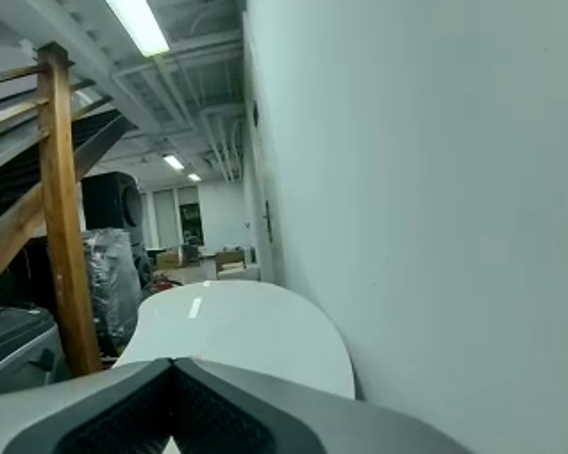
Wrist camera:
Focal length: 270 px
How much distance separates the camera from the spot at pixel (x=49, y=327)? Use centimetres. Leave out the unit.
85.4
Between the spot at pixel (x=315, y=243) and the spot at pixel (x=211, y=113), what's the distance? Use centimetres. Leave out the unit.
225.8
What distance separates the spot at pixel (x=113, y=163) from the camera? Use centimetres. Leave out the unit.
322.6
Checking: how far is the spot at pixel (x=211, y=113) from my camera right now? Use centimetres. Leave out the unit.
259.0
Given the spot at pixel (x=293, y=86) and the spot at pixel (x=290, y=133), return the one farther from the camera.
spot at pixel (x=290, y=133)
